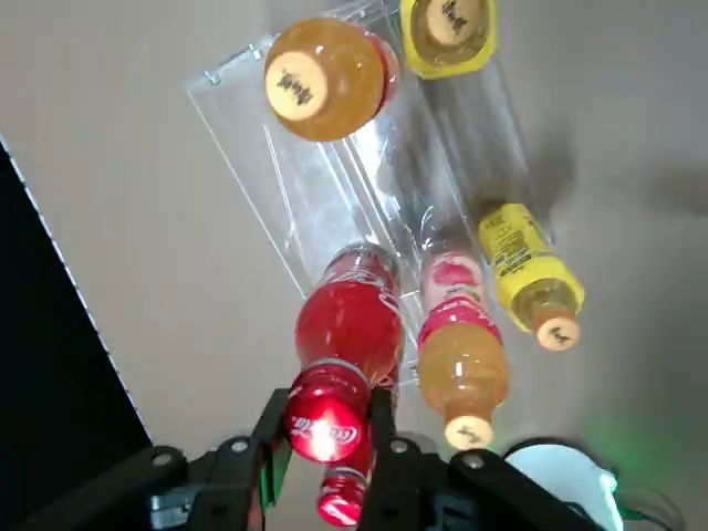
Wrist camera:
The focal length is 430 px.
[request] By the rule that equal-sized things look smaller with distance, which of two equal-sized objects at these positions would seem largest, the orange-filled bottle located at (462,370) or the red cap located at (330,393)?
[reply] the red cap
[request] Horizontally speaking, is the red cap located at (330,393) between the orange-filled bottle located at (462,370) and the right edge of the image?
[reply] no
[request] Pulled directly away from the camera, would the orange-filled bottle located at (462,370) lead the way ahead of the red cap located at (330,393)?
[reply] yes
